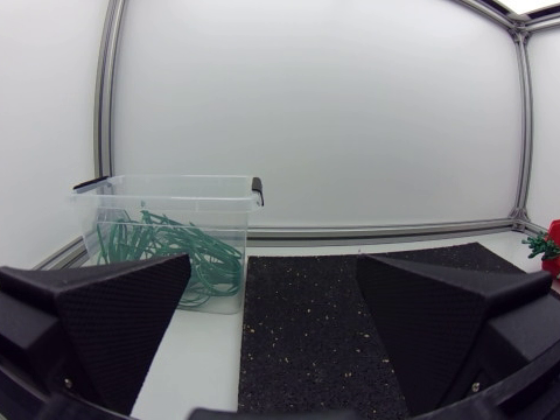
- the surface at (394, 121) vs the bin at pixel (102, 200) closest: the bin at pixel (102, 200)
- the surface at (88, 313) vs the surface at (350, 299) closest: the surface at (88, 313)
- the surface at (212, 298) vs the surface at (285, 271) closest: the surface at (212, 298)
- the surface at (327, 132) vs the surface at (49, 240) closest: the surface at (49, 240)
